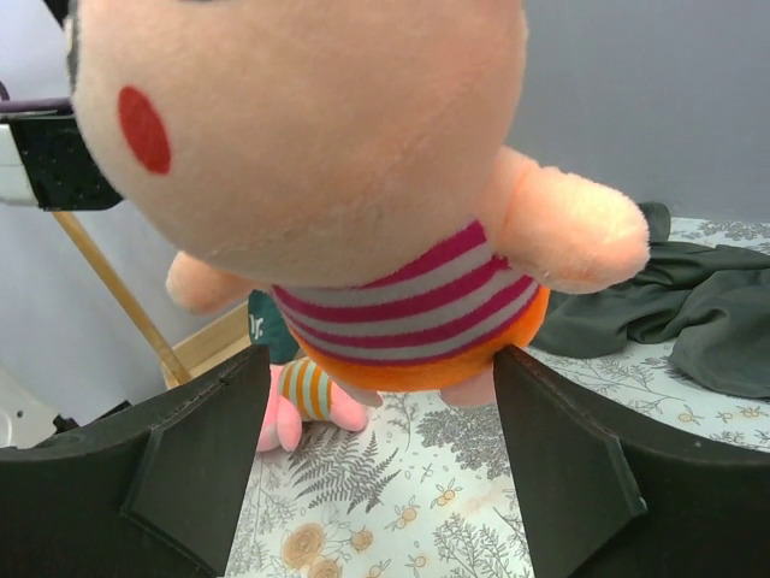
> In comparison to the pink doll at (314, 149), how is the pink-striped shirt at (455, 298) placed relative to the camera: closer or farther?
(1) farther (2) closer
(1)
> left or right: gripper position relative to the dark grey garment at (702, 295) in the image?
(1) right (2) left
(2)
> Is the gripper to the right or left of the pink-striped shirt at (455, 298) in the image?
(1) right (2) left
(2)
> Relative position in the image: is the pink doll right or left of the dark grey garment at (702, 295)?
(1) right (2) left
(2)
